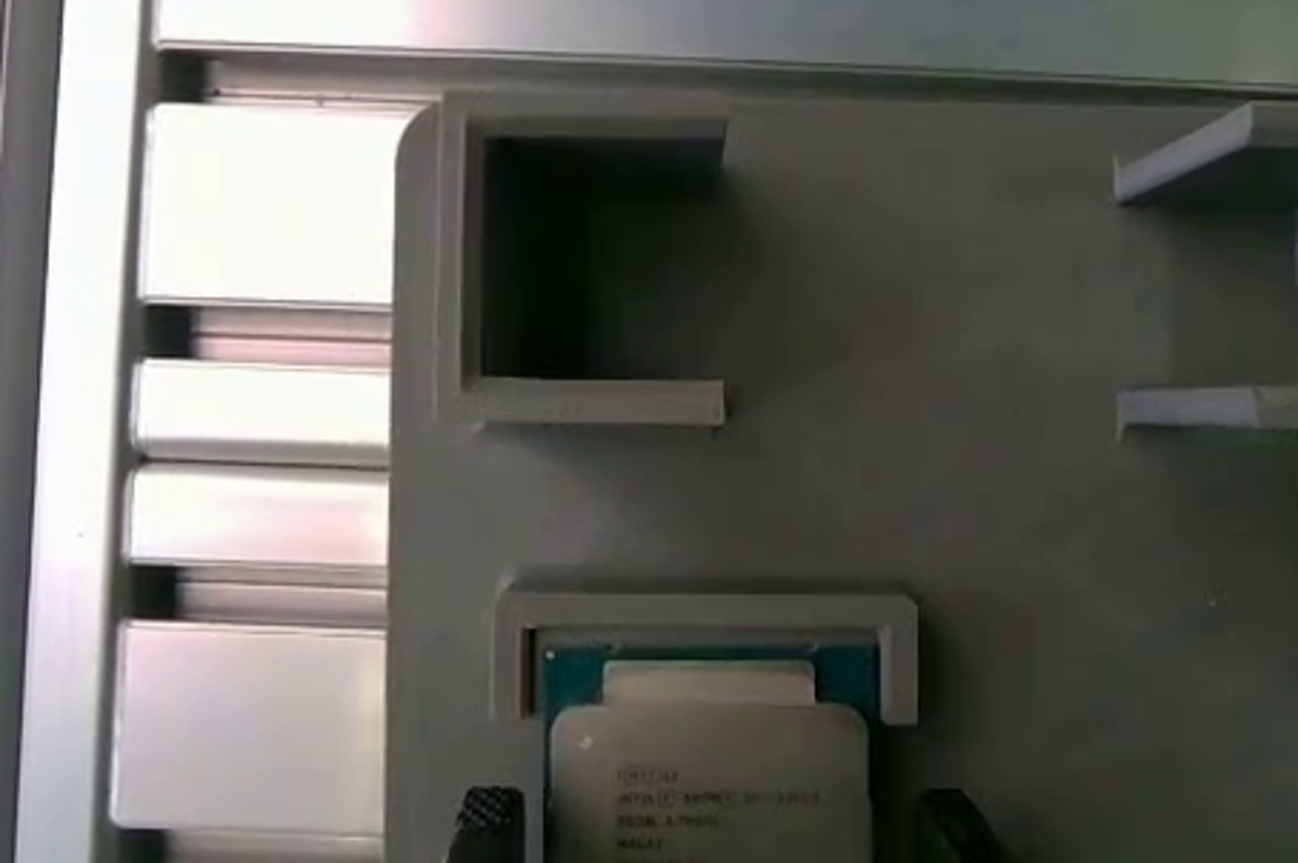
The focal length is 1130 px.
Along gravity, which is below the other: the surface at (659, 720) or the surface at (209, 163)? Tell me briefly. Of the surface at (659, 720) and the surface at (209, 163), the surface at (209, 163) is lower.
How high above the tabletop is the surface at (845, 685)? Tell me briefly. The surface at (845, 685) is 0.019 metres above the tabletop.
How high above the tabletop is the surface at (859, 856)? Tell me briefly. Relative to the tabletop, the height of the surface at (859, 856) is 0.022 metres.
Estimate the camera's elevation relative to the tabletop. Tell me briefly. The camera is 0.174 metres above the tabletop.
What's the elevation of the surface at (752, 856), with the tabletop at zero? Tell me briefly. Relative to the tabletop, the height of the surface at (752, 856) is 0.023 metres.
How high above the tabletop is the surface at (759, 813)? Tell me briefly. Measured up from the tabletop, the surface at (759, 813) is at 0.023 metres.
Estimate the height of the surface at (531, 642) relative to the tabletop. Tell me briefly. Relative to the tabletop, the height of the surface at (531, 642) is 0.017 metres.
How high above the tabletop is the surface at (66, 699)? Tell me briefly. The surface at (66, 699) is 0.000 metres above the tabletop.
